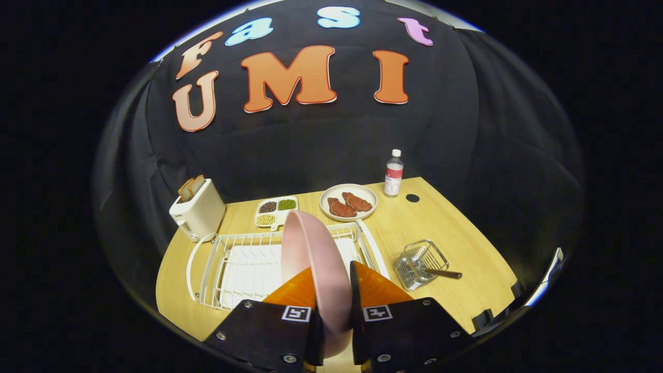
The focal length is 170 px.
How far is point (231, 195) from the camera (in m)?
0.682
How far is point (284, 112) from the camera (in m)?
0.517
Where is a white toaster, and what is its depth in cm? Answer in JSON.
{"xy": [197, 214], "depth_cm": 35.5}
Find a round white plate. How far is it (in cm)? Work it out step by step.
Location: (358, 189)
Edge pixels: (319, 203), (377, 203)
Apparent size = 377 - 319 = 58 px
Physical size ≈ 19.0 cm
Distance = focal length × physical size / apparent size = 170 × 19.0 / 58 = 55.7 cm
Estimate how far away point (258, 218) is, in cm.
50.0
